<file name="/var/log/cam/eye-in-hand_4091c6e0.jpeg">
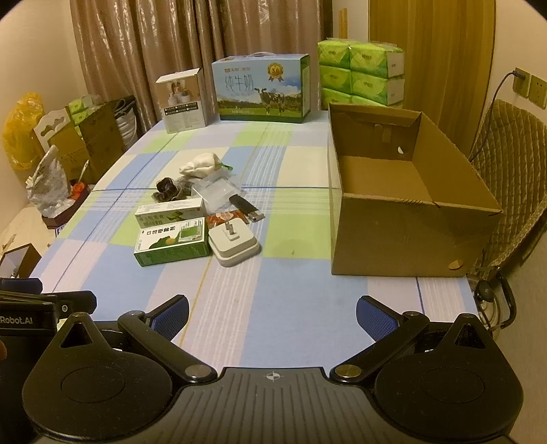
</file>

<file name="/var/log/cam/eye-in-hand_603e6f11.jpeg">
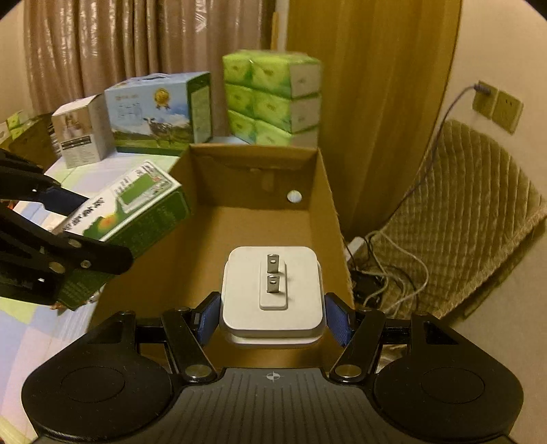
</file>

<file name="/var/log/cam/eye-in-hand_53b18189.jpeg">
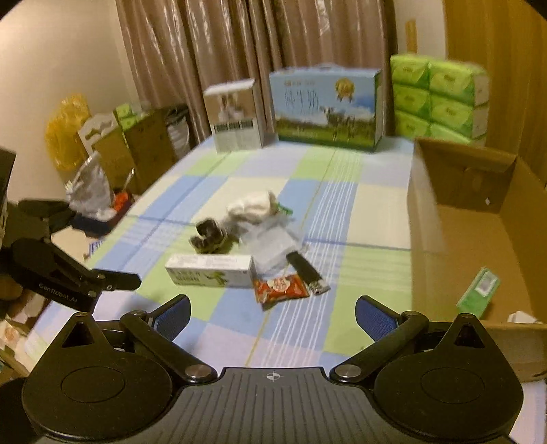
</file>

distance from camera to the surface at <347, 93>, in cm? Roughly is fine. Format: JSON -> {"answer_cm": 52}
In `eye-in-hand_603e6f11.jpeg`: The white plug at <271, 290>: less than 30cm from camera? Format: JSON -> {"answer": true}
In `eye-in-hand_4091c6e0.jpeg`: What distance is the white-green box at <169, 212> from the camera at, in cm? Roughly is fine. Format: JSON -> {"answer_cm": 41}
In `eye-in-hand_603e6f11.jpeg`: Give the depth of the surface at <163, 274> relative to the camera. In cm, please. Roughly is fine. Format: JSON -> {"answer_cm": 32}
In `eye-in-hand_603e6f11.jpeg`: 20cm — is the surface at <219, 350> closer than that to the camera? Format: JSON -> {"answer": false}
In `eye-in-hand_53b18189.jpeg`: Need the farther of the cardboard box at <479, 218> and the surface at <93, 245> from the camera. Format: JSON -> {"answer": "surface at <93, 245>"}
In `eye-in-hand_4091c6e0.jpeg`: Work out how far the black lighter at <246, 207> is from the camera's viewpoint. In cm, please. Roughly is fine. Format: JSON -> {"answer_cm": 45}
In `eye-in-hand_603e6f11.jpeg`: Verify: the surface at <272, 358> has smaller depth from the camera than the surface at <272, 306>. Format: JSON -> {"answer": false}
